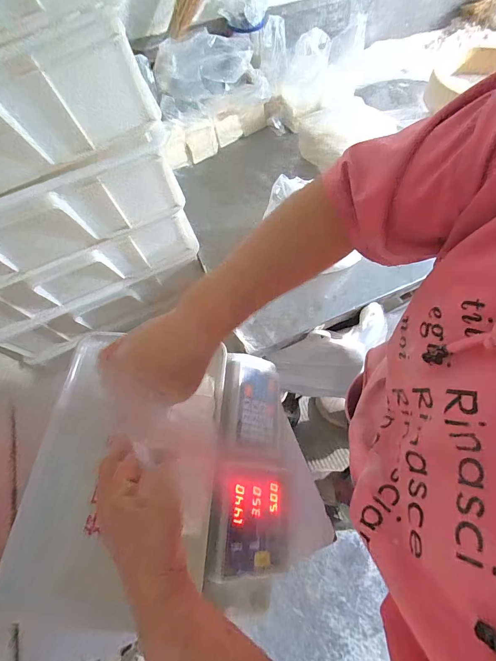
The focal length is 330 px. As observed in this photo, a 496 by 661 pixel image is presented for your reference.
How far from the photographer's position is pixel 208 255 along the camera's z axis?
2.276 feet

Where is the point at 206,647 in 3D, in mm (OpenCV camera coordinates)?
(-27, 209, 243)

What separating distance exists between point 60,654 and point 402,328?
584 mm

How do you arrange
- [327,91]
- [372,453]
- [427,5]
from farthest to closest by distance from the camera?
1. [427,5]
2. [327,91]
3. [372,453]

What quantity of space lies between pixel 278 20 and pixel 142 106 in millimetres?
614

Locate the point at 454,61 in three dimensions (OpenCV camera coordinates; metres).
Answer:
(0.725, -0.948, 1.058)

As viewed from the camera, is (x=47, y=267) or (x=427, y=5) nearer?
(x=47, y=267)

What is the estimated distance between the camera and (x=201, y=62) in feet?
2.175

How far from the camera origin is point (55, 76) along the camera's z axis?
11.81 inches

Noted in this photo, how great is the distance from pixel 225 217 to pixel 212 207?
0.144 ft

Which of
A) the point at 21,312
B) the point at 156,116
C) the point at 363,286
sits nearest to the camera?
the point at 156,116

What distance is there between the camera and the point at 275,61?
2.528 feet

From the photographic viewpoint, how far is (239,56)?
69.6 centimetres

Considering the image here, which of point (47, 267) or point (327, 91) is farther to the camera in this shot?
point (327, 91)

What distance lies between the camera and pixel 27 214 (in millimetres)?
388

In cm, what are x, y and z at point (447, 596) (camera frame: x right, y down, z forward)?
(10.6, 13.9, 18.8)

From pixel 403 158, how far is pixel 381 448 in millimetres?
229

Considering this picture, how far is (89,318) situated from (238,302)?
1.582 feet

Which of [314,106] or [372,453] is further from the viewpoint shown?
[314,106]

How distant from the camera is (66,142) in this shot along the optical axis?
14.04 inches

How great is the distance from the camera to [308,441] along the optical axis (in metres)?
1.331

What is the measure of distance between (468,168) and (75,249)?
0.476 m

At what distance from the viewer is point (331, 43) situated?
2.505 ft
